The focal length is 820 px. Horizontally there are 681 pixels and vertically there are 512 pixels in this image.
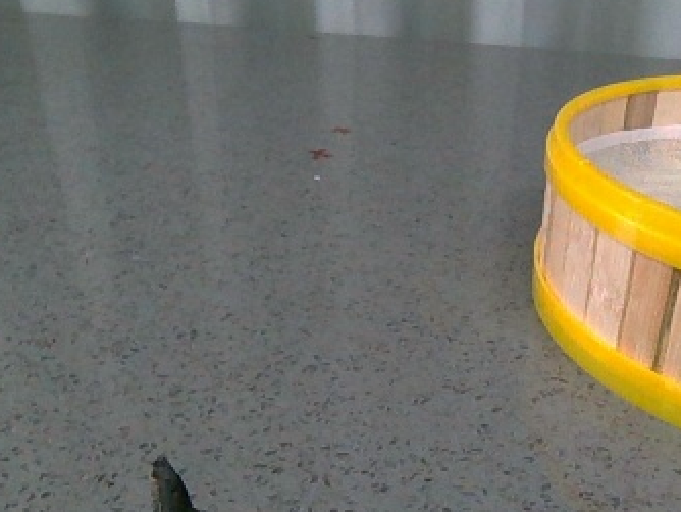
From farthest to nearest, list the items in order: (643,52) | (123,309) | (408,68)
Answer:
(643,52) → (408,68) → (123,309)

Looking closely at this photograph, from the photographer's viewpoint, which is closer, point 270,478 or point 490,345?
point 270,478

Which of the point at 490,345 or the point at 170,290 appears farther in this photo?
the point at 170,290

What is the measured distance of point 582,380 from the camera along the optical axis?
26.2 cm

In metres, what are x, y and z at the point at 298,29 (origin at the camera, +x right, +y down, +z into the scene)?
(-0.036, -0.212, 0.816)

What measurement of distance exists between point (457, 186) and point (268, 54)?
35.0 centimetres

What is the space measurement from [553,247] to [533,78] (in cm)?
41.3

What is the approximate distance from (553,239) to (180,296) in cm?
14.4

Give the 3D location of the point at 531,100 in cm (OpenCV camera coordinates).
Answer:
(13.9, -11.3, 59.7)

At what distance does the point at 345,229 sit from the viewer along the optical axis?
38.3 cm

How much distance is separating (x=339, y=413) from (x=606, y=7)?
2.047ft

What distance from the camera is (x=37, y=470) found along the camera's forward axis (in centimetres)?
23.3

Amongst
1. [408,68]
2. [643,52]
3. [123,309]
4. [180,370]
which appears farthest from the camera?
[643,52]

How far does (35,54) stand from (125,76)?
0.370 ft

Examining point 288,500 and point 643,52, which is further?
point 643,52

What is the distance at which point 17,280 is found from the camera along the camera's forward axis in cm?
34.1

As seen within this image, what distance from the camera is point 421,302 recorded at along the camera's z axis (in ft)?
1.033

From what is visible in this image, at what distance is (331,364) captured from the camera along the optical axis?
0.908ft

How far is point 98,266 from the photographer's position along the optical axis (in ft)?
1.153

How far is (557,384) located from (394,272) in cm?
10.0

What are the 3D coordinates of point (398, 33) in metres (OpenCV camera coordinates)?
(0.057, -0.206, 0.792)

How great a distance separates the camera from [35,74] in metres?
0.661

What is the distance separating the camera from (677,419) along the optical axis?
0.235 m
